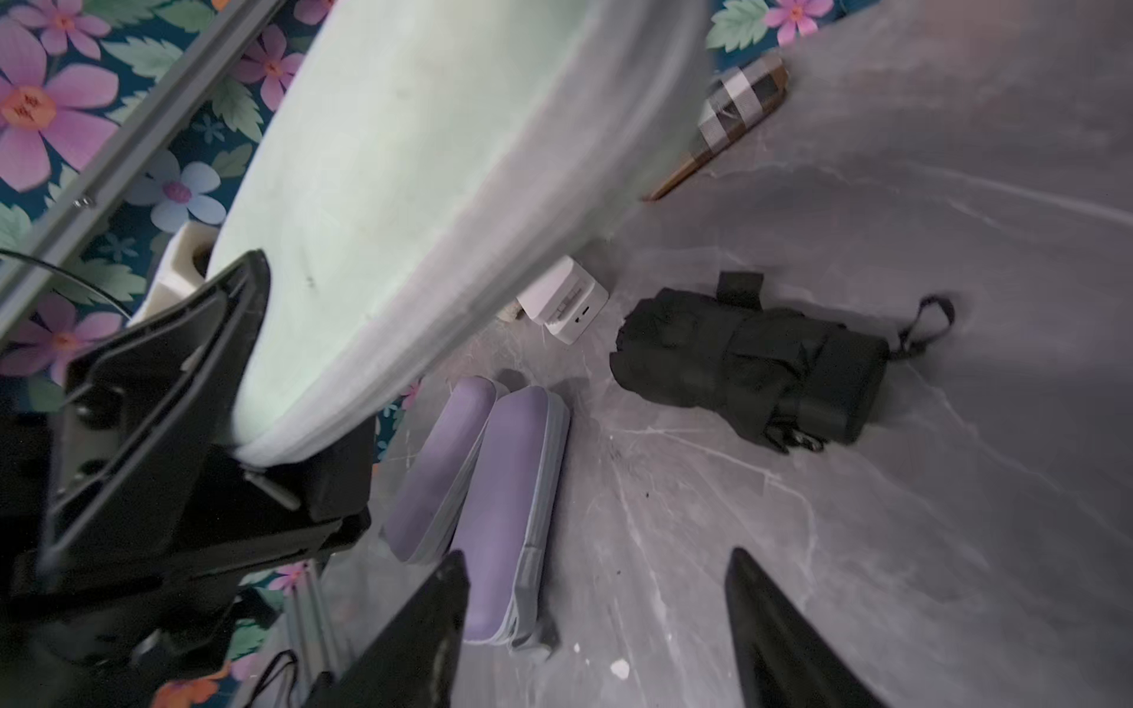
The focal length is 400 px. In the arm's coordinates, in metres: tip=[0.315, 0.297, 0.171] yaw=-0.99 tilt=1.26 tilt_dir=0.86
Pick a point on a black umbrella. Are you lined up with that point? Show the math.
Black umbrella: pixel (748, 360)
Going straight down, the gripper lands at: (809, 635)
Error right in the picture: about 0.022 m, ignoring height (the point only appears left of the landing spot because of the viewpoint)
Error up in the picture: about 0.112 m
Picture right, in the arm's axes = (cos(yaw), sin(yaw)) = (cos(-0.99), sin(-0.99)) = (0.549, -0.836)
Picture up, in the arm's axes = (-sin(yaw), cos(yaw)) = (0.836, 0.549)
Move = error right * picture right + error up * picture up = 0.022 * (0.549, -0.836) + 0.112 * (0.836, 0.549) = (0.106, 0.043) m
New position = tip + move = (0.315, 0.297) + (0.106, 0.043) = (0.421, 0.340) m
Length of the move = sqrt(0.106^2 + 0.043^2) = 0.114 m
Lined up (within 0.02 m)? 0.114 >= 0.02, so no
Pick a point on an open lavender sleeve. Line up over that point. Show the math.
Open lavender sleeve: pixel (504, 478)
Going straight down, the gripper lands at: (809, 635)
Error right in the picture: about -0.177 m
Error up in the picture: about 0.101 m
Picture right, in the arm's axes = (cos(yaw), sin(yaw)) = (cos(-0.99), sin(-0.99)) = (0.549, -0.836)
Picture up, in the arm's axes = (-sin(yaw), cos(yaw)) = (0.836, 0.549)
Move = error right * picture right + error up * picture up = -0.177 * (0.549, -0.836) + 0.101 * (0.836, 0.549) = (-0.013, 0.203) m
New position = tip + move = (0.315, 0.297) + (-0.013, 0.203) = (0.302, 0.500) m
Length of the move = sqrt((-0.013)^2 + 0.203^2) = 0.203 m
Already lined up (within 0.02 m)? 0.203 >= 0.02, so no
